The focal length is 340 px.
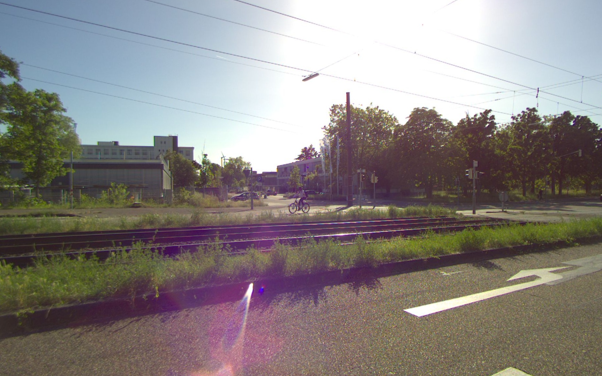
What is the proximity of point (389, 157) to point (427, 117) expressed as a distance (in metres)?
7.35

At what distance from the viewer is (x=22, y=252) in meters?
6.97

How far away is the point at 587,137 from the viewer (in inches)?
2197

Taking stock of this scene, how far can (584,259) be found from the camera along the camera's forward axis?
7332 millimetres

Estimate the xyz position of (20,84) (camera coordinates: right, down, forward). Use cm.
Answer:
(-1884, -670, 2285)

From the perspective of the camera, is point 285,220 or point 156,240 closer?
point 156,240

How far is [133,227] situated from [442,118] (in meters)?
47.0

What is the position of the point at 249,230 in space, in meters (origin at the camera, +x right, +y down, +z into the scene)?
(-1.79, 1.41, 11.97)

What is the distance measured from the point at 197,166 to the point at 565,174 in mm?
67298

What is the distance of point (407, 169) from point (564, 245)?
1486 inches

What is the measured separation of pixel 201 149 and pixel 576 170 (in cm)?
6130

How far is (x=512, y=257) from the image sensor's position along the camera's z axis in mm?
7454

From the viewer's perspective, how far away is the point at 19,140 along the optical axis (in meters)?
23.7

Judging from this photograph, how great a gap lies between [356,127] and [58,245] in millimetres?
56078

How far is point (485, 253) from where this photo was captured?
25.0 feet

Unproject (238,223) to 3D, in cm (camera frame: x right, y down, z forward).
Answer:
(-232, 128, 1278)

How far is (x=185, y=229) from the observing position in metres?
11.1

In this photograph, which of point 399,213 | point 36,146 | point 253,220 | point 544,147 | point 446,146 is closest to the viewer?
point 253,220

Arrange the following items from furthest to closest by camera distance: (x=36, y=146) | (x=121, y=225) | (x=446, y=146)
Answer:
1. (x=446, y=146)
2. (x=36, y=146)
3. (x=121, y=225)

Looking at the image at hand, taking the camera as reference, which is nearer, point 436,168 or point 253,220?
point 253,220

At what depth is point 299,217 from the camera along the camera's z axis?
574 inches

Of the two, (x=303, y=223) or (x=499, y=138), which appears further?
(x=499, y=138)

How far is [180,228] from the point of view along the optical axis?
11.0m
